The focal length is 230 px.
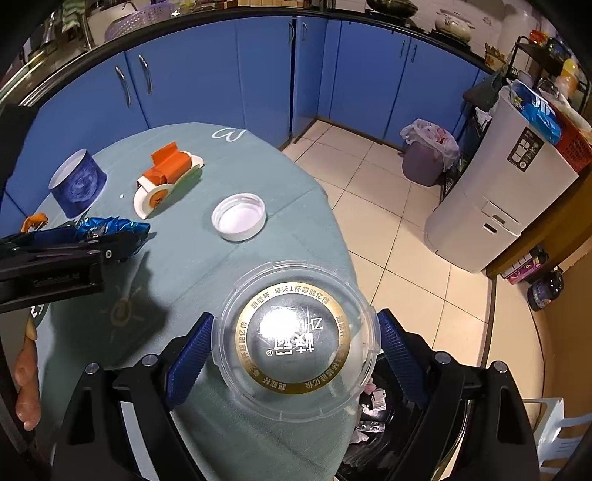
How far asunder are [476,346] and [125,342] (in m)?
1.070

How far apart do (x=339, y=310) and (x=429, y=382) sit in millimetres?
57

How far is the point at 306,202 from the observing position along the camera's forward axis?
0.604 ft

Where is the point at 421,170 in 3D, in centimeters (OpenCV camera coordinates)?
(66.4, -42.8, 101.3)

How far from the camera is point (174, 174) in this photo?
169 millimetres

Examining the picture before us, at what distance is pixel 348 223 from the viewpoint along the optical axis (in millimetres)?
929

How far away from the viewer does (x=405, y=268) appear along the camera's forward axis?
0.833m

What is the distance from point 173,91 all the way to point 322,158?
0.860 m

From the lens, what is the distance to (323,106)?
48.63 inches

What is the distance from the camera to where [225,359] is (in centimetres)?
9.8

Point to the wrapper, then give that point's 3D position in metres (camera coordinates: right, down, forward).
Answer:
(110, 225), at (-0.155, -0.021, 0.143)

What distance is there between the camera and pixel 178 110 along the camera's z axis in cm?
47.7

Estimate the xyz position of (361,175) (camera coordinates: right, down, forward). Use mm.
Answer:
(336, -385, 1087)

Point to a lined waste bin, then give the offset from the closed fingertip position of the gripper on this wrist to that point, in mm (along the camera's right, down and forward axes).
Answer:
[426,158], offset (656, -503, 817)

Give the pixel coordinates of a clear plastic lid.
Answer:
(296, 281)

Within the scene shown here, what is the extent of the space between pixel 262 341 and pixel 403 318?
77.3 centimetres

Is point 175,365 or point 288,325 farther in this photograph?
point 288,325

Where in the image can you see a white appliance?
[491,192]

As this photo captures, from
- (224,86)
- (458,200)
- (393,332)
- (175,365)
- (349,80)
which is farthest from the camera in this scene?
(349,80)

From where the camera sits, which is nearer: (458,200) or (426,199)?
(458,200)

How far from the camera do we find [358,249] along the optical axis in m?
0.869
